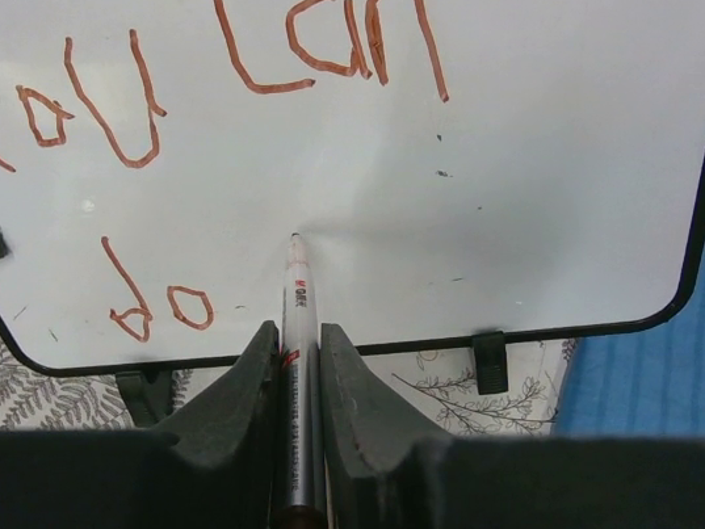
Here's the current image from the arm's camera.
Operator: Give me the range from the camera to the surface at 146,355.
Robot: 26.0 centimetres.
Operator: Tell me the distance between the camera and the surface at 299,399.
Robot: 11.3 centimetres.
Operator: How far away does the surface at 137,374 sit from the point where this was shot?
Robot: 25.0 centimetres.
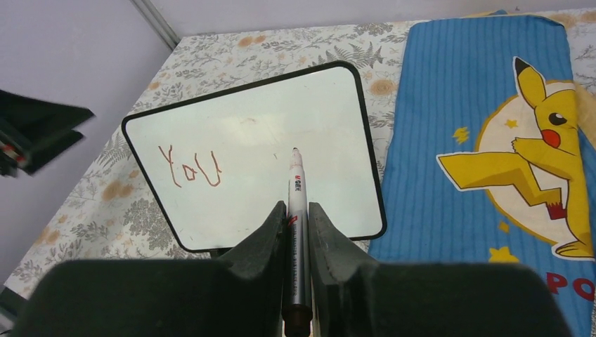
Operator: Give me the range from the camera to the surface at 462,17.
Robot: 55.3 centimetres.
Operator: Tell me the distance between the camera and the surface at 224,119.
Robot: 34.1 centimetres.
Operator: How far away does the surface at 509,45 sit from the point where this was shot?
Robot: 45.6 centimetres.
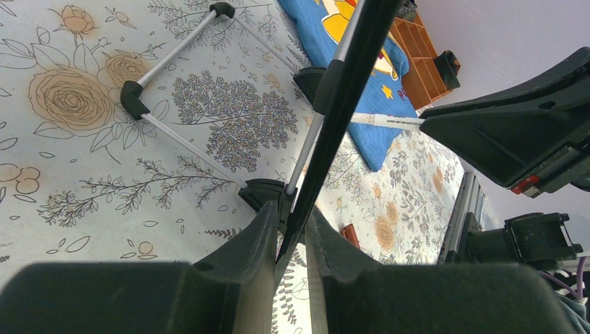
Operator: Give me the range from the camera to the surface at 527,154.
Robot: 21.8 centimetres.
Operator: Tell me the distance between the camera and the surface at 28,139.
Robot: 14.7 centimetres.
Operator: How far away does the surface at 126,48 sit from the point where this was shot?
Robot: 20.1 centimetres.
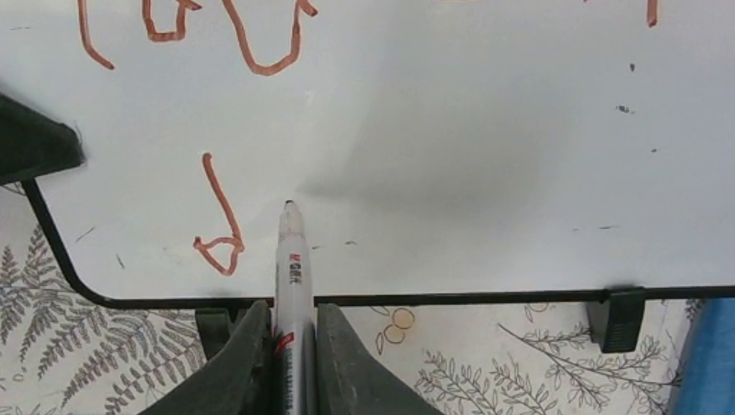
Operator: Give me the range from the camera to the surface at 400,312.
Robot: 27.6 centimetres.
Operator: Tell me the distance between the camera and the surface at 446,178.
Robot: 22.1 centimetres.
Operator: How far away does the surface at 592,188 sit from the point where this was shot?
Robot: 22.3 centimetres.
